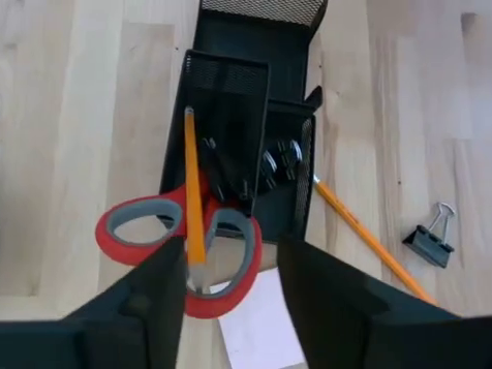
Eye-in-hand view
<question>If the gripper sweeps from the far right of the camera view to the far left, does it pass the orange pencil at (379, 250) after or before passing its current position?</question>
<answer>Before.</answer>
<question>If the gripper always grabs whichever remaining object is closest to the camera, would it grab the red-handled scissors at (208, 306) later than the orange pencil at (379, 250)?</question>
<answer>No.</answer>
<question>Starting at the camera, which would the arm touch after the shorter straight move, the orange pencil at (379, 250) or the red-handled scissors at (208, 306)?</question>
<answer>The red-handled scissors.</answer>
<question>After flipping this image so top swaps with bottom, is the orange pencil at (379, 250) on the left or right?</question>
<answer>Right.</answer>
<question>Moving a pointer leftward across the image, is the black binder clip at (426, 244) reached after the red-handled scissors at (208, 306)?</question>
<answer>No.</answer>
